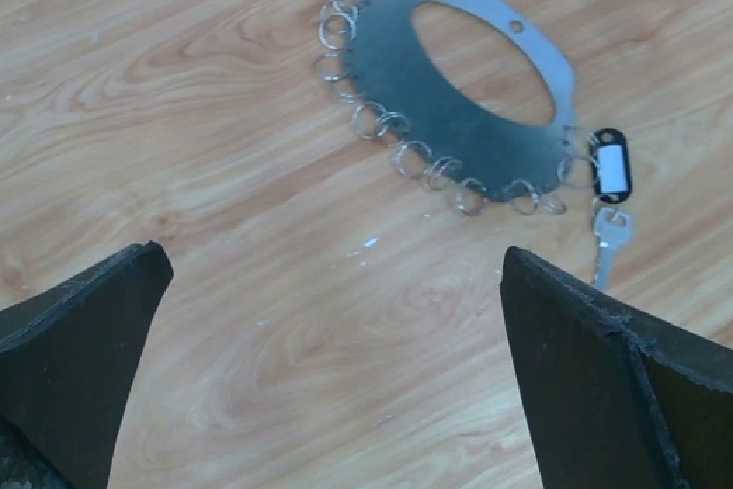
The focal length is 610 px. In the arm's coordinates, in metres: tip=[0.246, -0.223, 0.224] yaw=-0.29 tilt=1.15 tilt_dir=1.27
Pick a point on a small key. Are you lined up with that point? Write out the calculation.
Small key: at (615, 222)
Where the gripper would land if lowered straight down: (321, 311)
Gap right in the image: about 0.181 m
Gap up in the image: about 0.055 m
Image right, in the arm's axes = (cos(yaw), sin(yaw)) = (cos(-0.29), sin(-0.29)) = (0.958, -0.286)
Image up, in the arm's axes = (-sin(yaw), cos(yaw)) = (0.286, 0.958)
Move = gap right * image right + gap up * image up = 0.181 * (0.958, -0.286) + 0.055 * (0.286, 0.958) = (0.189, 0.001) m
New position = tip + move = (0.246, -0.223) + (0.189, 0.001) = (0.435, -0.222) m
Length of the move = sqrt(0.189^2 + 0.001^2) = 0.189 m
Lined up (within 0.02 m)? 0.189 >= 0.02, so no
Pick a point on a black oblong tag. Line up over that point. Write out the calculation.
Black oblong tag: at (611, 152)
Where the gripper would land if lowered straight down: (321, 311)
Gap right in the image: about 0.178 m
Gap up in the image: about 0.098 m
Image right, in the arm's axes = (cos(yaw), sin(yaw)) = (cos(-0.29), sin(-0.29)) = (0.958, -0.286)
Image up, in the arm's axes = (-sin(yaw), cos(yaw)) = (0.286, 0.958)
Move = gap right * image right + gap up * image up = 0.178 * (0.958, -0.286) + 0.098 * (0.286, 0.958) = (0.199, 0.043) m
New position = tip + move = (0.246, -0.223) + (0.199, 0.043) = (0.445, -0.180) m
Length of the move = sqrt(0.199^2 + 0.043^2) = 0.204 m
Lined up before the move (within 0.02 m)? 0.204 >= 0.02, so no
